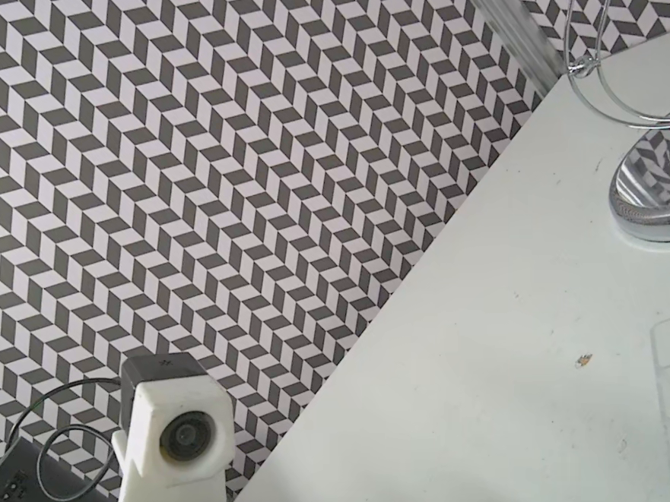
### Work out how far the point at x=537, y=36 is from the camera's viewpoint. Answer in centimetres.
79.0 centimetres

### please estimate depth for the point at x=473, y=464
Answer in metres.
0.375 metres

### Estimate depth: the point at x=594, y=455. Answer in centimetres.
32.0 centimetres

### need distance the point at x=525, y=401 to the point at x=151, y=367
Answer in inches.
11.7 inches

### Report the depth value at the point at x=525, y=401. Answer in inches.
15.3 inches

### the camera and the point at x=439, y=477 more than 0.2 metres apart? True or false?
true

